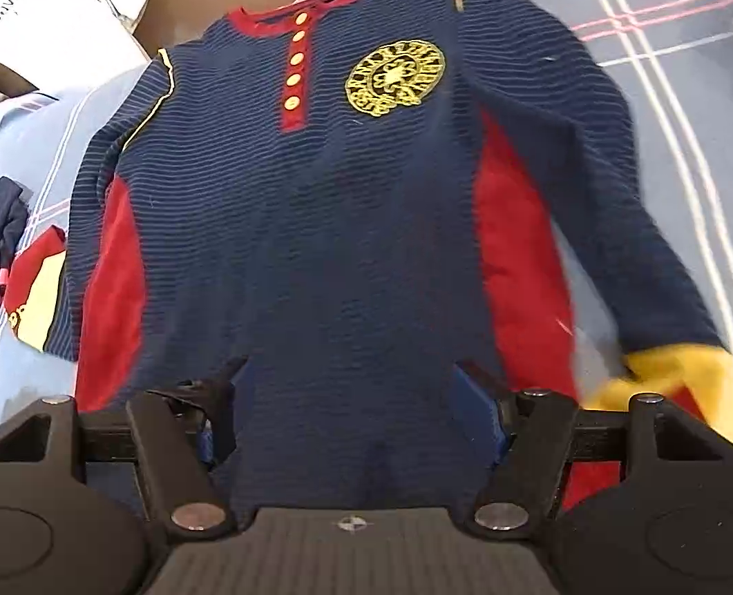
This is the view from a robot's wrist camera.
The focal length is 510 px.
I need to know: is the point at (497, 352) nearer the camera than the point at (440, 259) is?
Yes.

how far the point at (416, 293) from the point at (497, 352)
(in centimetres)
6.0 cm.

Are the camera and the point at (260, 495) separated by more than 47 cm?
No.

